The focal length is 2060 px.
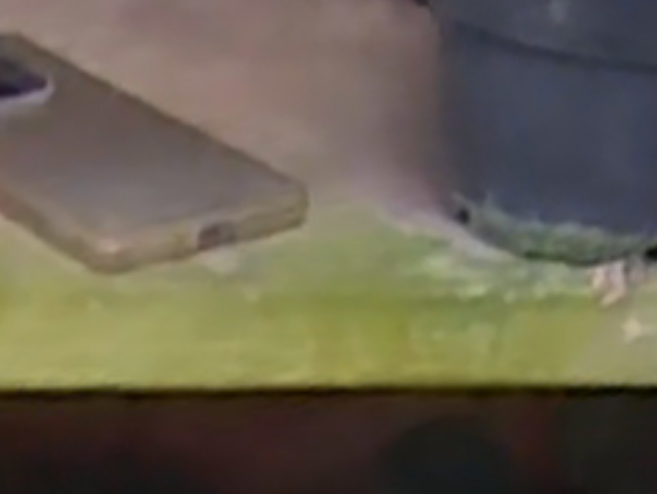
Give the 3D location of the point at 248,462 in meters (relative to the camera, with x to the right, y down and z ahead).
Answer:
(-0.037, 0.101, 0.985)

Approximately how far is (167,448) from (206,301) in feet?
1.318

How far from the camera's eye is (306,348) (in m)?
0.592

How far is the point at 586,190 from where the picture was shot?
1.991ft

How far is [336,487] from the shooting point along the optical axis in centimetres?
98.9

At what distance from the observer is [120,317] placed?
0.584 metres

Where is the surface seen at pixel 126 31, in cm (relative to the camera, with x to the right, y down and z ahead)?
(-7.4, -7.9, 76.4)

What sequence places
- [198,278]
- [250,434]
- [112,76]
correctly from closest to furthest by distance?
1. [198,278]
2. [112,76]
3. [250,434]

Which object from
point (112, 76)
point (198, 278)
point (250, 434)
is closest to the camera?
point (198, 278)

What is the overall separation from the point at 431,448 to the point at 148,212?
0.403 metres

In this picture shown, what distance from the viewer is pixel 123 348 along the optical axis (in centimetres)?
58.3

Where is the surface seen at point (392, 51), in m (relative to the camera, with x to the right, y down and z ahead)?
(0.024, -0.073, 0.766)

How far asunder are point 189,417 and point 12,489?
88mm

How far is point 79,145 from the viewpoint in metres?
0.657

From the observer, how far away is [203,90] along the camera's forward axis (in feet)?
2.372

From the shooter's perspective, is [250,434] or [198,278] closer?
[198,278]

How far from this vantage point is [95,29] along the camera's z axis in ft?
2.503

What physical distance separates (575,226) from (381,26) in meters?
0.201

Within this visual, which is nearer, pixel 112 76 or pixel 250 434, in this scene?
pixel 112 76

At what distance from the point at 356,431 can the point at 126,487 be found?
11.0cm

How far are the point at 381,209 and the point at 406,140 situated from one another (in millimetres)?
54

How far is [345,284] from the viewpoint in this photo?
59.7 centimetres
